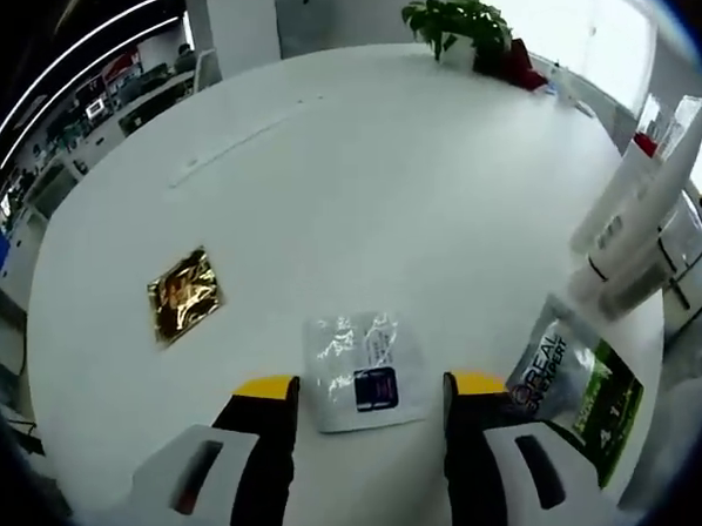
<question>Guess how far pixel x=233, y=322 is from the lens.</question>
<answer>14.3 cm</answer>
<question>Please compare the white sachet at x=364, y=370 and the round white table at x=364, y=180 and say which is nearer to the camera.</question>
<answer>the white sachet</answer>
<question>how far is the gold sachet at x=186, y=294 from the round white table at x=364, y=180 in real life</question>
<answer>17.5 cm</answer>
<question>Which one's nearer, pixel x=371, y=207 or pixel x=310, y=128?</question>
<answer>pixel x=371, y=207</answer>
